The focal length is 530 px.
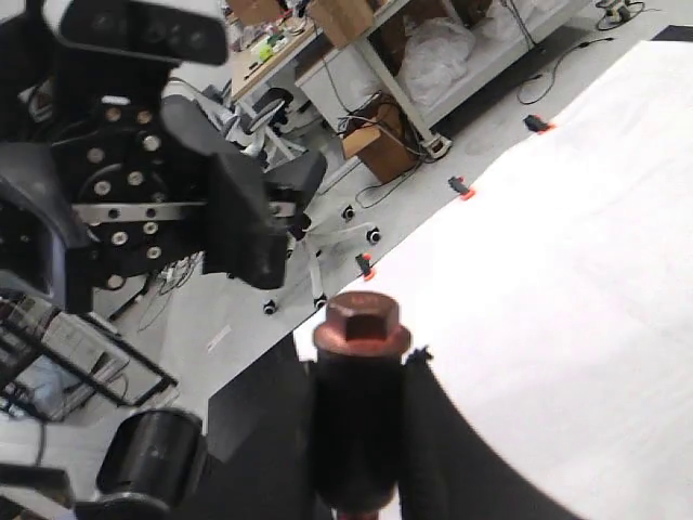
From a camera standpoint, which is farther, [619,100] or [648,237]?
[619,100]

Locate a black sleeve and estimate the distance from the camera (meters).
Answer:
(357,433), 0.103 meters

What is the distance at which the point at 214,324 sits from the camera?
2885 mm

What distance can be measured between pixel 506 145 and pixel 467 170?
0.187 metres

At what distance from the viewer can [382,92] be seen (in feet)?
9.024

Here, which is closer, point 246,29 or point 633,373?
point 633,373

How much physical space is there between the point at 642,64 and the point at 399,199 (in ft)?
6.125

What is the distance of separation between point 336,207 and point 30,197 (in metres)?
2.755

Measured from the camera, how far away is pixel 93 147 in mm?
207

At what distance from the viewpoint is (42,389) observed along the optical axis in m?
2.905

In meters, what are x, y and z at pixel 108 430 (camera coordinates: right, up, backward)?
(-0.209, -0.166, -0.461)

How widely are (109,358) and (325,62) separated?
211.2 cm

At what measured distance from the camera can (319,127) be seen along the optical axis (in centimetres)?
379.9

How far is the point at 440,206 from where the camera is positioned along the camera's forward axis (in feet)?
7.355

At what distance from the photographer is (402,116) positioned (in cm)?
267.0

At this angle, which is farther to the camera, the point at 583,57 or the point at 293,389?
the point at 583,57

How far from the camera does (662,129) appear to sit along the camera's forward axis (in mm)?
564

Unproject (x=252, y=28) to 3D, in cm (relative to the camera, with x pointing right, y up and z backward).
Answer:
(-62.8, 131.1, -337.8)
